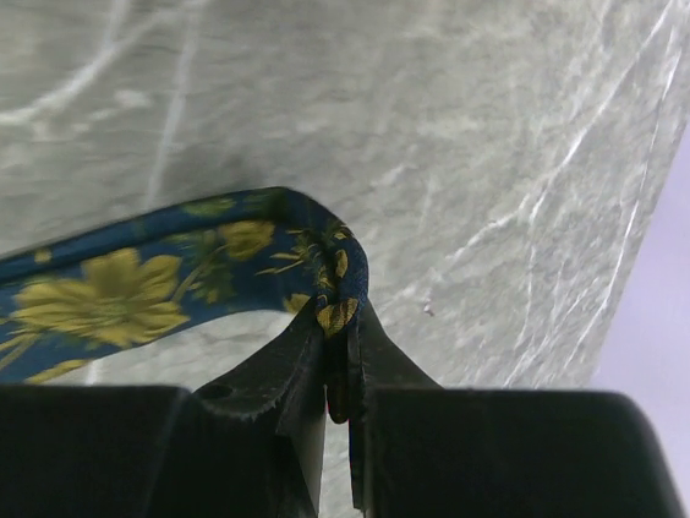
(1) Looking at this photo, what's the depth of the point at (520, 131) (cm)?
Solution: 24.3 cm
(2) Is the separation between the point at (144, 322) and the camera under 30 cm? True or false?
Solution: True
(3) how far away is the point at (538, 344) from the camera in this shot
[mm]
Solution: 365 mm
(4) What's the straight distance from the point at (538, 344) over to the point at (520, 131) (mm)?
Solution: 188 mm
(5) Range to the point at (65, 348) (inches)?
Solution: 5.9 in
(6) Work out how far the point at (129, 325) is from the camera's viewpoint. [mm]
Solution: 159 mm
